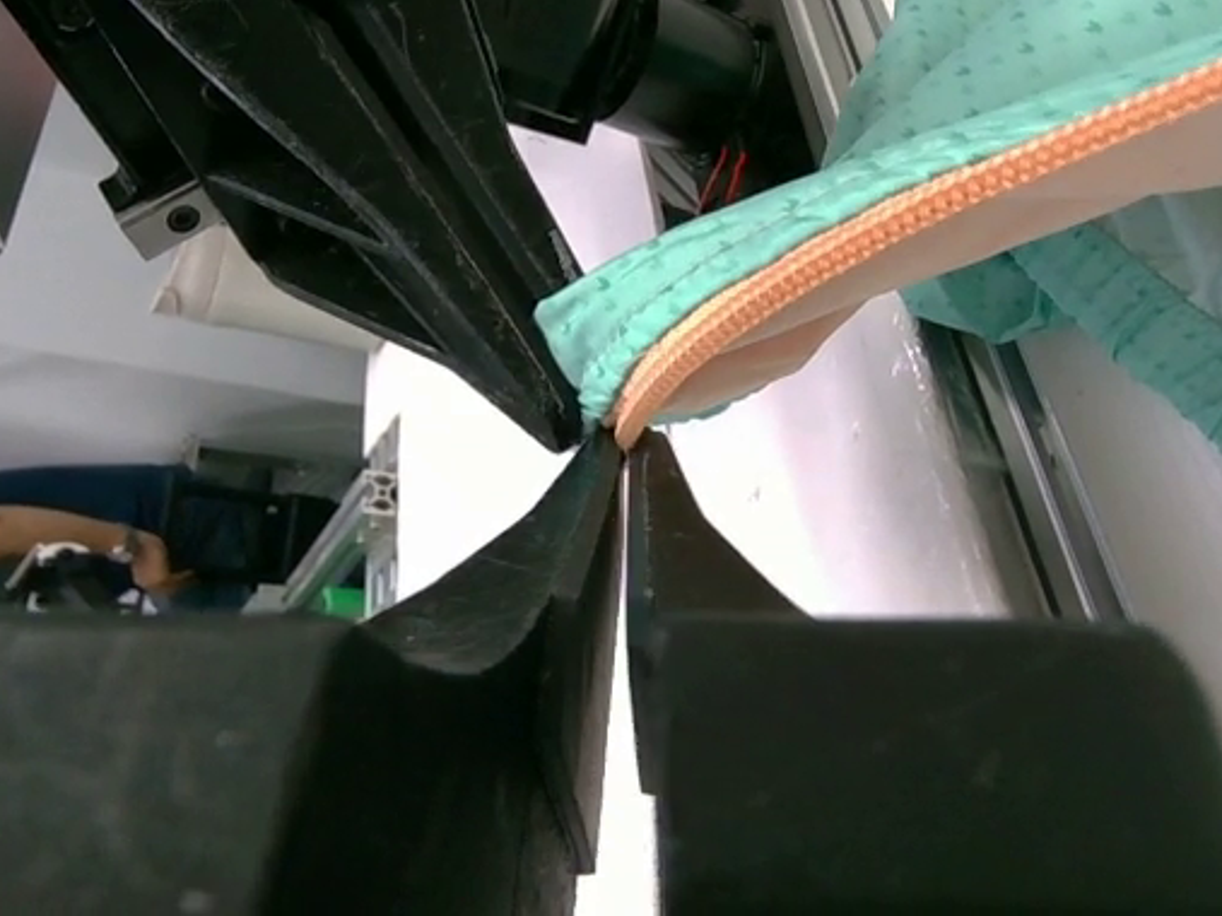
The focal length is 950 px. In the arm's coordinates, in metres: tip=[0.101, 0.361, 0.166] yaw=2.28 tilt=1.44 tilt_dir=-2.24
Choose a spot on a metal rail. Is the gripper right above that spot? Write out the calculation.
Metal rail: pixel (1006, 459)
Spot straight below the gripper: (1177, 569)
Offset right in the image ≈ -0.042 m
Offset up in the image ≈ 0.040 m
Image right, in the arm's axes = (cos(yaw), sin(yaw)) = (cos(2.28), sin(2.28)) = (-0.651, 0.759)
Image up, in the arm's axes = (-sin(yaw), cos(yaw)) = (-0.759, -0.651)
Move = offset right * image right + offset up * image up = -0.042 * (-0.651, 0.759) + 0.040 * (-0.759, -0.651) = (-0.003, -0.058) m
Target = tip + move = (0.101, 0.361) + (-0.003, -0.058) = (0.098, 0.303) m
Length of the move = sqrt((-0.003)^2 + (-0.058)^2) = 0.058 m
Lined up (within 0.02 m)? 0.058 >= 0.02, so no
